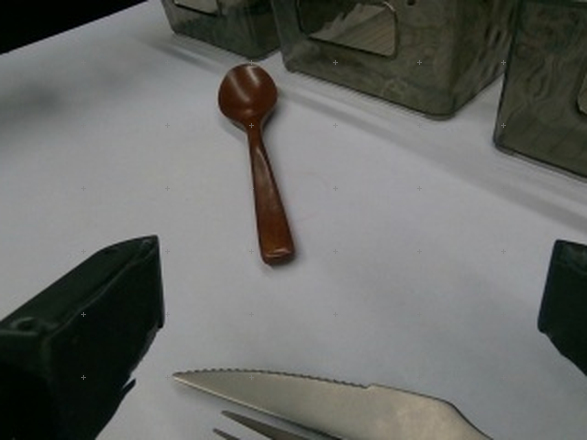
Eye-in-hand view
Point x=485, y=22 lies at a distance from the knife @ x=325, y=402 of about 21 centimetres.
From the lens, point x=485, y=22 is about 21 centimetres away.
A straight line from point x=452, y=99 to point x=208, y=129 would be 16 centimetres long.
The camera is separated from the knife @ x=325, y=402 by 13 centimetres.
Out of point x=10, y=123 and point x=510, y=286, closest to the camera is point x=510, y=286.
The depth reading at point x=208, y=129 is 27 centimetres.
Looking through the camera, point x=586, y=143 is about 17 centimetres away.
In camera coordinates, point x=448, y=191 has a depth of 19 centimetres.
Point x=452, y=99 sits 22 centimetres from the camera.
